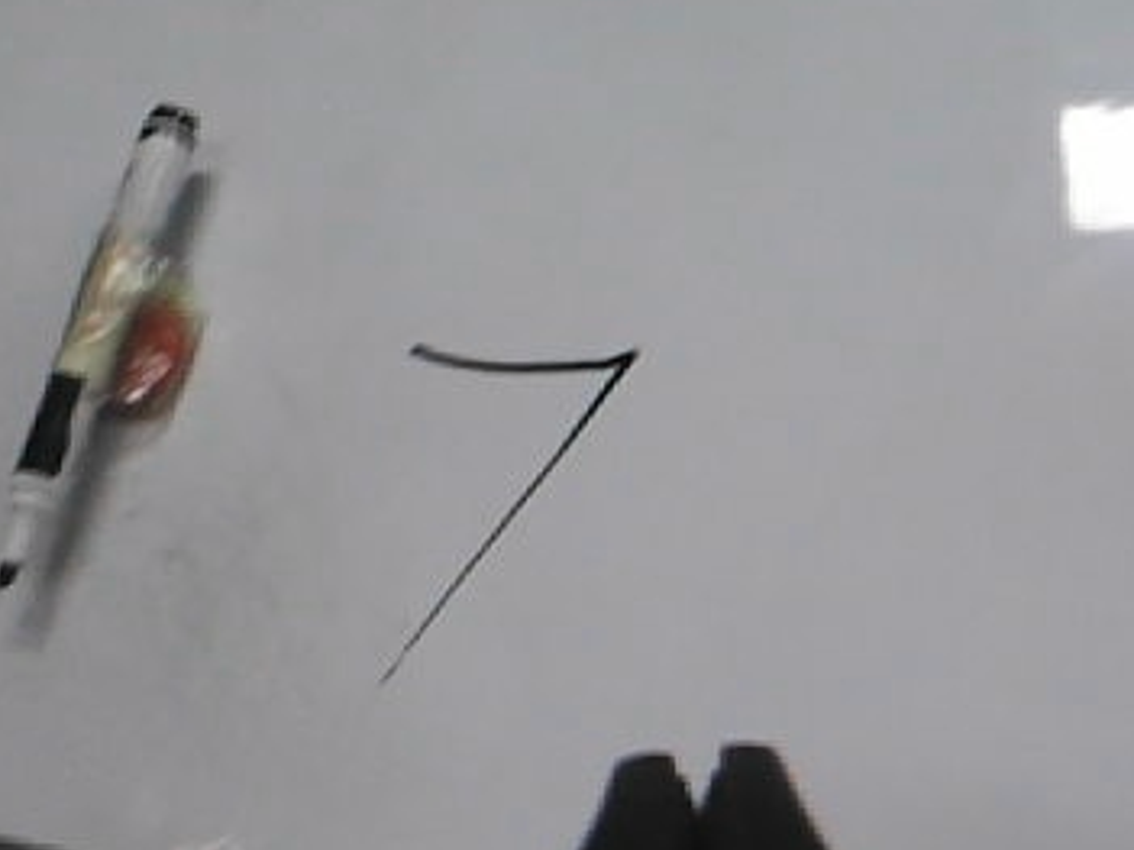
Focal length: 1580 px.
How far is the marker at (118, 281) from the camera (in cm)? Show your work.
Physical size ≈ 14.0 cm
Edge pixels: (0, 585), (184, 112)
Apparent size = √((184 − 0)² + (585 − 112)²) = 508 px
Depth = focal length × physical size ÷ apparent size = 1580 × 14.0 ÷ 508 = 43.5 cm
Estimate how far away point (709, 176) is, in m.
0.407
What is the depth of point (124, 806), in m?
0.410
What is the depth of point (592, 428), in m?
0.396
